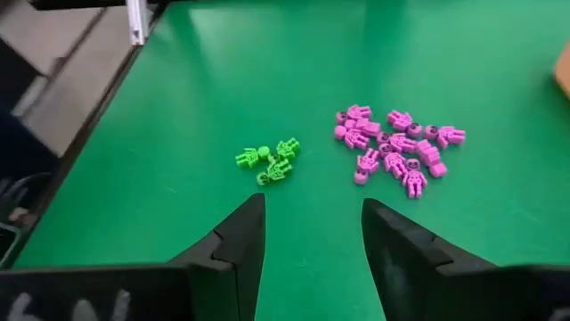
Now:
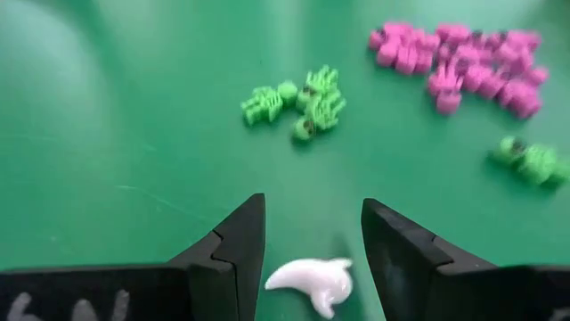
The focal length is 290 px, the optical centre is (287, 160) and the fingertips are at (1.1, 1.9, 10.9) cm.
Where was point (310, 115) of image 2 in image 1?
[267, 171]
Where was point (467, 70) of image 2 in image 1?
[386, 156]
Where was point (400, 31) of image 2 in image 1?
[357, 116]
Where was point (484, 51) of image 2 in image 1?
[410, 141]
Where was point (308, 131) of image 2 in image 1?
[263, 181]
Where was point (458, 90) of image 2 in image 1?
[370, 170]
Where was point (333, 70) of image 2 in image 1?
[296, 142]
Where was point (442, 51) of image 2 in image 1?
[378, 136]
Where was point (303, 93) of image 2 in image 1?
[271, 155]
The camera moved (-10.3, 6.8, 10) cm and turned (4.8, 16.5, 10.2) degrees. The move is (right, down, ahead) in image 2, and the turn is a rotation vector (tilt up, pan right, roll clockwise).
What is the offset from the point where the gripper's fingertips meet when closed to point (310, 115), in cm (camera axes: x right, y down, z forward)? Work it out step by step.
Same point in image 1: (267, 171)
Lens distortion: small
Corrected for the turn = (267, 171) rotated by (-4.8, -16.5, -10.2) degrees = (184, 208)
Disparity in x = 184 − 310 = -126 px
Pixels from centre = 184 − 287 = -103 px
Depth = (focal length × move right − pixels from centre × move ahead) / disparity = (290 × (-10.3) − (-103) × 10) / (-126) = (-2987 − (-1030)) / (-126) = -1957 / (-126) = 15.5 cm
Right of the camera = (x − centre x) × depth / focal length = (310 − 287) × 15.5 / 290 = 1.2 cm
Down from the camera = (y − centre y) × depth / focal length = (115 − 160) × 15.5 / 290 = -2.4 cm
Offset = (right, down, depth) − fingertips = (1.2, -2.4, 15.5) − (1.1, 1.9, 10.9) = (0.1, -4.3, 4.6) cm
Between the fingers? no
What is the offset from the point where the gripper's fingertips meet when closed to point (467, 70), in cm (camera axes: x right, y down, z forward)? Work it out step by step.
Same point in image 1: (386, 156)
Lens distortion: small
Corrected for the turn = (386, 156) rotated by (-4.8, -16.5, -10.2) degrees = (299, 171)
Disparity in x = 299 − 467 = -168 px
Pixels from centre = 299 − 287 = 12 px
Depth = (focal length × move right − pixels from centre × move ahead) / disparity = (290 × (-10.3) − 12 × 10) / (-168) = (-2987 − 120) / (-168) = -3107 / (-168) = 18.5 cm
Right of the camera = (x − centre x) × depth / focal length = (467 − 287) × 18.5 / 290 = 11.5 cm
Down from the camera = (y − centre y) × depth / focal length = (70 − 160) × 18.5 / 290 = -5.7 cm
Offset = (right, down, depth) − fingertips = (11.5, -5.7, 18.5) − (1.1, 1.9, 10.9) = (10.4, -7.6, 7.6) cm
Between the fingers? no
